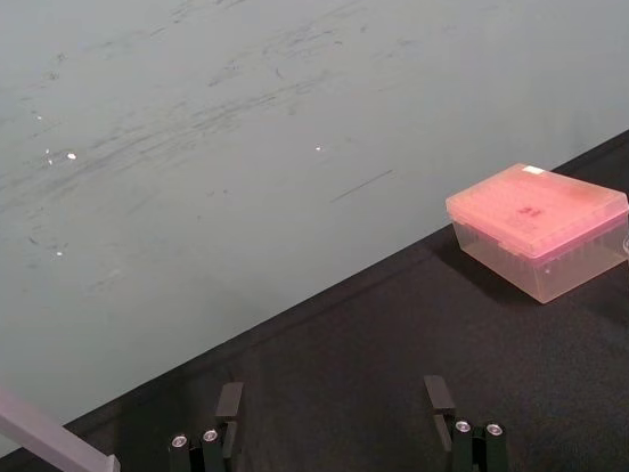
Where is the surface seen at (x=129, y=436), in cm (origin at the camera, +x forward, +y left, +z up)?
(42.3, 17.2, -18.6)

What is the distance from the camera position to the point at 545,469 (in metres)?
0.222

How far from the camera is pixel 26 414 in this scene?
0.336 m

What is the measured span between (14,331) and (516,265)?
26.78 inches

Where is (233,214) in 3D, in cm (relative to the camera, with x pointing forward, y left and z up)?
(67.3, 12.1, 3.2)

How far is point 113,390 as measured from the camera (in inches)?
28.52

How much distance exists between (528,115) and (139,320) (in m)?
0.702

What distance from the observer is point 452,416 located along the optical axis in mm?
153

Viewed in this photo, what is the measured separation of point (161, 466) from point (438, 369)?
0.786 ft

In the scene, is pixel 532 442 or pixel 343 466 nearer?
pixel 532 442

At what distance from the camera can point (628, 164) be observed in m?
0.430

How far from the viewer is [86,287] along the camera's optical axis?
0.659 meters

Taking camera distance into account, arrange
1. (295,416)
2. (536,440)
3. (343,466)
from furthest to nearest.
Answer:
(295,416) > (343,466) > (536,440)

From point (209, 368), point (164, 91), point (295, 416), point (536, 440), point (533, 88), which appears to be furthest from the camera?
point (533, 88)

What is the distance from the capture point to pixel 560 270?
30.6cm

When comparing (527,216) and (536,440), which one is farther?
(527,216)

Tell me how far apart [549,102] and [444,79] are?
200 mm

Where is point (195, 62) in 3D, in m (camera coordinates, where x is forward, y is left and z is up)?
(0.591, 0.157, 0.230)

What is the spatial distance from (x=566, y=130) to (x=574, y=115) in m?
0.027

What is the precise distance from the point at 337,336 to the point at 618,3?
711 millimetres

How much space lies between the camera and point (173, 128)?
0.612 m

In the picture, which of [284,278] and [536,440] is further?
[284,278]

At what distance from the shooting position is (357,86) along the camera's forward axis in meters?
0.650
